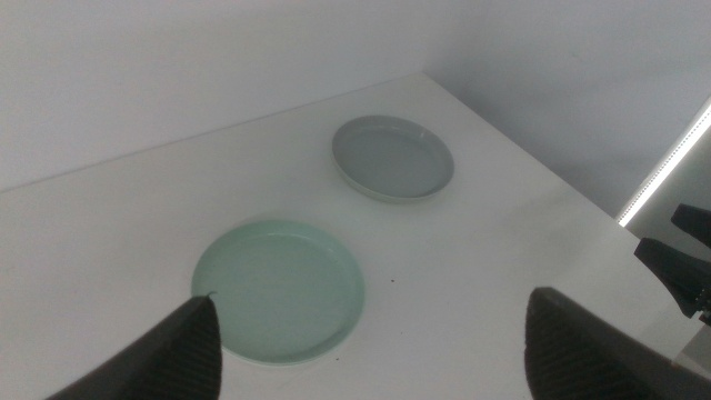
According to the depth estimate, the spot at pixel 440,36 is 899 mm from the camera.
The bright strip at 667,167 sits 761 mm from the camera.
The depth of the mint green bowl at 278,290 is 559 mm.
